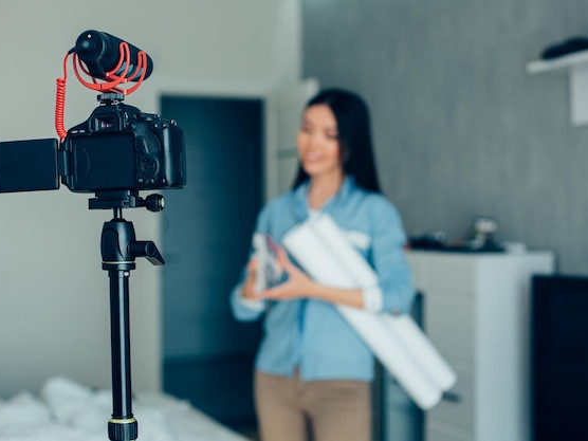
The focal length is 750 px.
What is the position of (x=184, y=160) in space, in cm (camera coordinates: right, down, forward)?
(-15, -9, 106)

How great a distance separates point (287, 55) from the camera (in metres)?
4.23

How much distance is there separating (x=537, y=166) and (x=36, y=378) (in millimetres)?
2095

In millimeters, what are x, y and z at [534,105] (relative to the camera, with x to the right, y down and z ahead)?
(841, -403, 2612)

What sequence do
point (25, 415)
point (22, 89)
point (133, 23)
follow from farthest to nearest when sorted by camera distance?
point (133, 23) > point (22, 89) > point (25, 415)

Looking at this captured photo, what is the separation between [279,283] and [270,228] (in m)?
0.16

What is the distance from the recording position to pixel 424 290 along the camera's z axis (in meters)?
2.68

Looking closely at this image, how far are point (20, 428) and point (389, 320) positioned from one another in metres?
0.93

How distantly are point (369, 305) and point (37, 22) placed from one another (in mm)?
1323

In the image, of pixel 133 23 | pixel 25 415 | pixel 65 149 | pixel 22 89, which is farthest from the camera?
pixel 133 23

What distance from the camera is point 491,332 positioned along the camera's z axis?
244 cm

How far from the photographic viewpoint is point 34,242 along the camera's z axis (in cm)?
319

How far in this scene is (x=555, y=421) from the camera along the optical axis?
7.45 feet

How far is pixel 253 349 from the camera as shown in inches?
218

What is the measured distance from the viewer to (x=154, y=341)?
3.82m

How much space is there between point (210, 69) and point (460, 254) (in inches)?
77.7

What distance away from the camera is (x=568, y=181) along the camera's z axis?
2475mm

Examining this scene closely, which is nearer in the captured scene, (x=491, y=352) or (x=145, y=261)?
(x=491, y=352)

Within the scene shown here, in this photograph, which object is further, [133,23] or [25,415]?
[133,23]

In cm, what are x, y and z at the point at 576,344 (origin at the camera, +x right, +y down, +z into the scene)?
(84, 37, 221)

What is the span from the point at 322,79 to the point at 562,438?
2365 millimetres

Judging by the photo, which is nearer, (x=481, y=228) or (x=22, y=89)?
(x=22, y=89)

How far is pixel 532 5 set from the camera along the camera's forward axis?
261 centimetres
